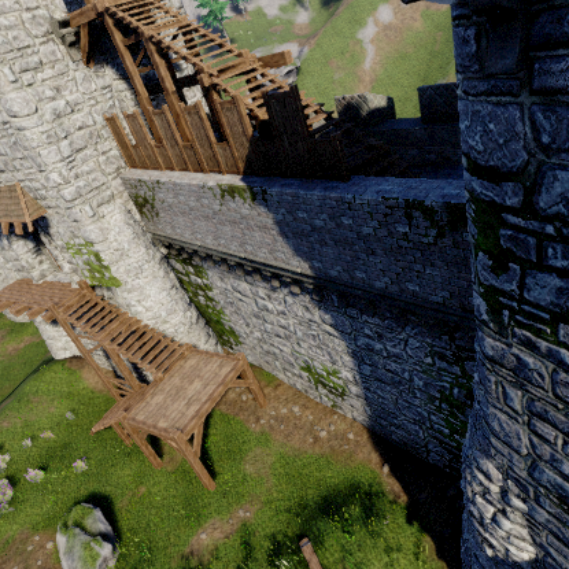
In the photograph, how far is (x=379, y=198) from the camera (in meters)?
9.04

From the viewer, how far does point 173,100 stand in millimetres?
15034

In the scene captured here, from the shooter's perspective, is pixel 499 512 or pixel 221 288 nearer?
pixel 499 512

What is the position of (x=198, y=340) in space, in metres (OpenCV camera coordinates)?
(-4.06, 2.69, 20.97)

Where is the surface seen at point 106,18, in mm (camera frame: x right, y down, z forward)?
(-5884, -8819, 15071)

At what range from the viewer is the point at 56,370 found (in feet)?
82.2

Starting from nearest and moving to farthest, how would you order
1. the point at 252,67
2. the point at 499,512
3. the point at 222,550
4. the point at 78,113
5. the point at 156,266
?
the point at 499,512 < the point at 252,67 < the point at 222,550 < the point at 78,113 < the point at 156,266

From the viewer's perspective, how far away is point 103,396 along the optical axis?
23365 mm

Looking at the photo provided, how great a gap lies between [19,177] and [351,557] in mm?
18113

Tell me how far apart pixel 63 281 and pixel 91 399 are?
6.50 metres

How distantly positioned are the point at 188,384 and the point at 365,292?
30.0 feet

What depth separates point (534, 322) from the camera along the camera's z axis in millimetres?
5448

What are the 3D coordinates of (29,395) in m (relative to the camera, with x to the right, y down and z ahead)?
(-13.48, 5.92, 23.76)

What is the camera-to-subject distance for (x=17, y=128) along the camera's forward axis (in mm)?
15849

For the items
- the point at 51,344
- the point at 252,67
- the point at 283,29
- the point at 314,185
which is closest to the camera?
the point at 314,185

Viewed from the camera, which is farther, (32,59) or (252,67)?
(32,59)

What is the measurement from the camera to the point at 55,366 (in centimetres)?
2543

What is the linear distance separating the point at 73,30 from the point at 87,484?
17831 mm

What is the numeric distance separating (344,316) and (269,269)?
284 cm

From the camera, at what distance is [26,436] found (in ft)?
71.9

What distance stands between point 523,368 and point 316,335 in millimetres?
9493

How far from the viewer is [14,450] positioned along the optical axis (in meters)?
21.3

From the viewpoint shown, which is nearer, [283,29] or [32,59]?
[32,59]
